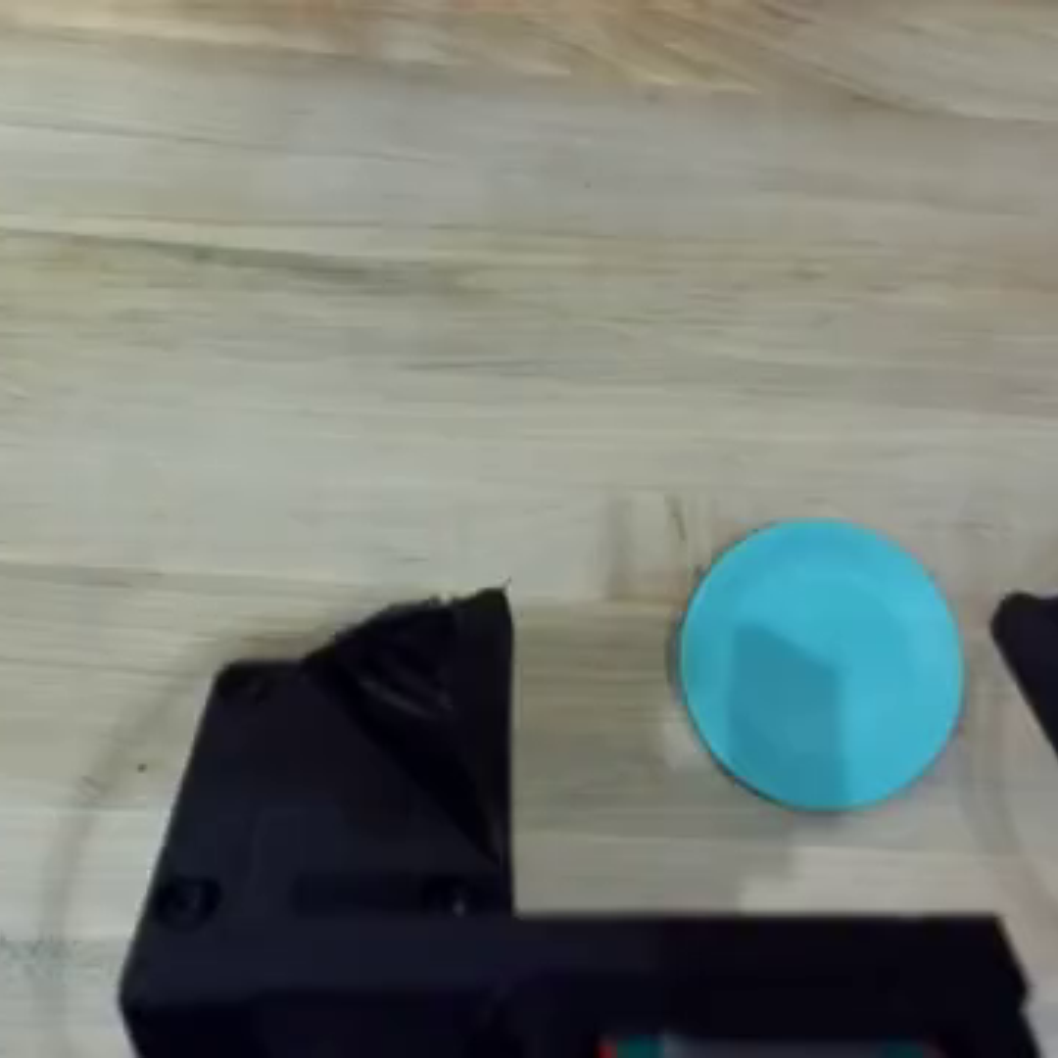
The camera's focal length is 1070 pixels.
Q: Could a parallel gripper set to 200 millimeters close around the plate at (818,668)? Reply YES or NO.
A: YES
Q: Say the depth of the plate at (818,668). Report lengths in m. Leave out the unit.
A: 0.431
